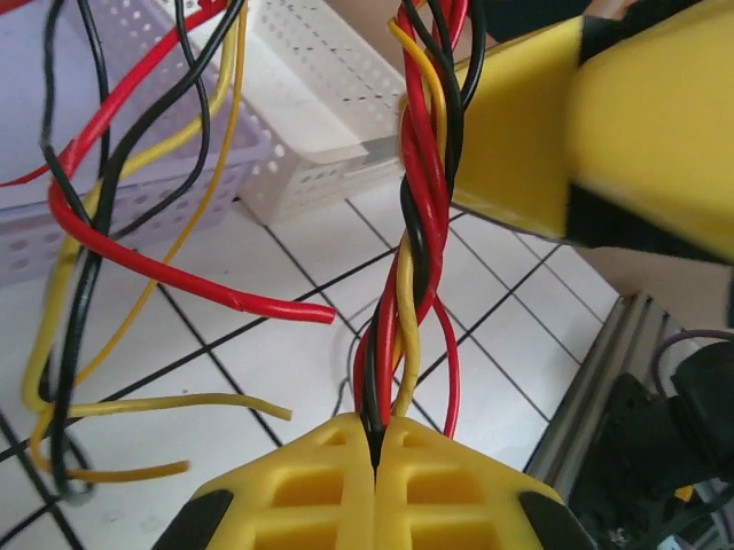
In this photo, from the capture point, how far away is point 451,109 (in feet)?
0.305

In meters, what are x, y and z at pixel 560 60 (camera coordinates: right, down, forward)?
(0.049, -0.055, 0.113)

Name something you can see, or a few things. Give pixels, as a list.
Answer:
- twisted cables (415, 241)

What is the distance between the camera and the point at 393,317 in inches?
3.66

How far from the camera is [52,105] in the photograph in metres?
0.319

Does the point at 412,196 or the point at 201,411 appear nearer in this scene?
the point at 412,196

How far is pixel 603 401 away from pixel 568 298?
0.129 meters

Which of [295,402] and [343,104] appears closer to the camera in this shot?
[295,402]

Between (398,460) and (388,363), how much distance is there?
0.021 metres

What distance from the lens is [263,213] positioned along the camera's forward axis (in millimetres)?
351

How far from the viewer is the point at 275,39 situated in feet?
1.721

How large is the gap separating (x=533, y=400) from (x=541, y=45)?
33.4cm

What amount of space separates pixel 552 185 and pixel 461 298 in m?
0.306

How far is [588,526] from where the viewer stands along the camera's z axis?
0.324m

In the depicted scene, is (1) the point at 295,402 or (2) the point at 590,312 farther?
(2) the point at 590,312

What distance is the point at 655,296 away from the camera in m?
0.624

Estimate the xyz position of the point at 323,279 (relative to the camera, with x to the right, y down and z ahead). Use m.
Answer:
(-0.032, 0.001, 0.353)

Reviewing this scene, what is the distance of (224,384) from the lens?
0.265 m
